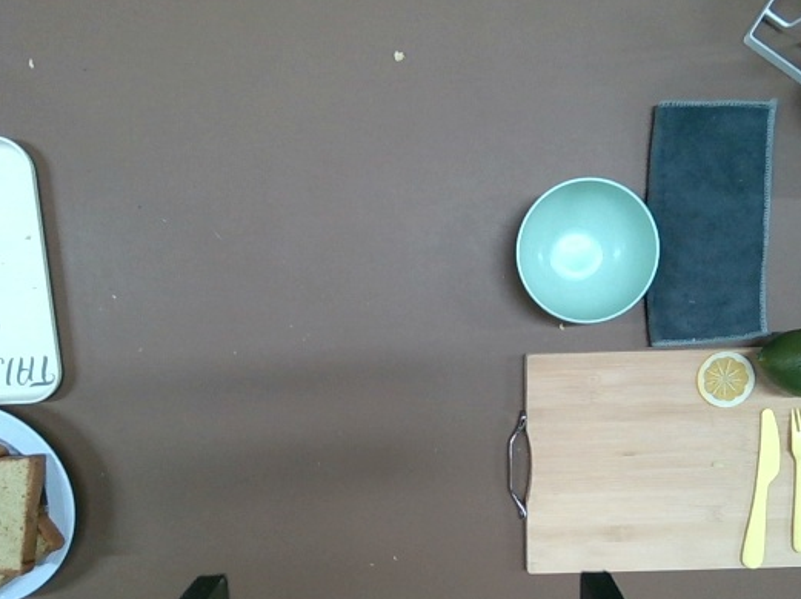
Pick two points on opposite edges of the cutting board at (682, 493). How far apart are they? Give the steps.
Physical size ~ 23.9 cm
Endpoints: (679, 350), (685, 571)
Size in pixels = sqrt((685 - 679)**2 + (571 - 350)**2) = 221 px
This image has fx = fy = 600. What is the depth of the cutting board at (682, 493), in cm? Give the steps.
Depth = focal length * physical size / size in pixels = 600 * 23.9 / 221 = 64.9 cm
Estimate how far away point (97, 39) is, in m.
0.573
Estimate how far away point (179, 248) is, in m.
0.599
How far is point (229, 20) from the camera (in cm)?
57.1
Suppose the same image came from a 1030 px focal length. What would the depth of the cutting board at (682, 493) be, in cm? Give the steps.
Depth = focal length * physical size / size in pixels = 1030 * 23.9 / 221 = 111.4 cm
